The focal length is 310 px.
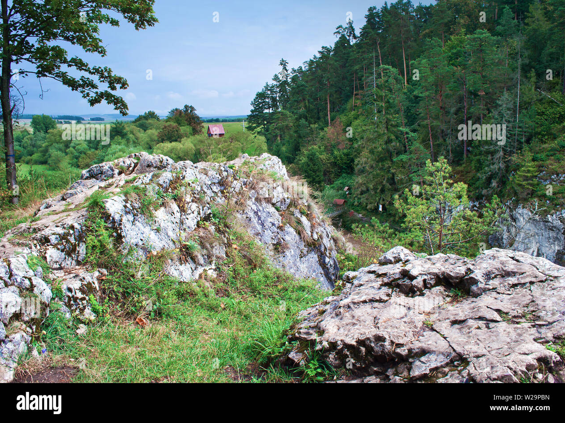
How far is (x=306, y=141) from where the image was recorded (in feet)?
168

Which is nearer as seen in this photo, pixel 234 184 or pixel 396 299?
pixel 396 299

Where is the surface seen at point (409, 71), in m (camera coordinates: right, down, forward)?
(19.71, -21.78, 48.11)

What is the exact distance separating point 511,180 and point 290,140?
33.6 metres

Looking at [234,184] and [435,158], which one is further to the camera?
[435,158]

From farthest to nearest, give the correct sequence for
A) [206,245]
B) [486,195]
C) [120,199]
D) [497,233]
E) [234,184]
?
1. [486,195]
2. [497,233]
3. [234,184]
4. [206,245]
5. [120,199]

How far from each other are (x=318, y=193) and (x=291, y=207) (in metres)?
3.67

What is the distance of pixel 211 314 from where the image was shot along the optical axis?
516 cm

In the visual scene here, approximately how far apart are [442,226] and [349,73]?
156 ft

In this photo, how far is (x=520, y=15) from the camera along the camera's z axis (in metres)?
46.5

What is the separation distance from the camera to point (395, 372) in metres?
2.68

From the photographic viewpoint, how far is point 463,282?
3640 millimetres

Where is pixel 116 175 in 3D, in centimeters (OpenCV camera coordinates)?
(-420, -91, 788)

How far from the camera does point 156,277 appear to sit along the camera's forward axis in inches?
208

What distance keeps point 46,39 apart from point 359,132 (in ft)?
123

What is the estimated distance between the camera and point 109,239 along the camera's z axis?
5.06 meters

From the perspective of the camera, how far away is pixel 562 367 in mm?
2224

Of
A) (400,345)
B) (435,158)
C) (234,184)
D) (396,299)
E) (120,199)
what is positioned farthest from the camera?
(435,158)

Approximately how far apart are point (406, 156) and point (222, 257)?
92.3ft

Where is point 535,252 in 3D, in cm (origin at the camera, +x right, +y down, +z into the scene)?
(1776, 290, 2177)

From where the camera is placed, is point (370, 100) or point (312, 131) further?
point (312, 131)

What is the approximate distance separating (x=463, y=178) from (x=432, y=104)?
807cm

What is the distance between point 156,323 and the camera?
4559 millimetres
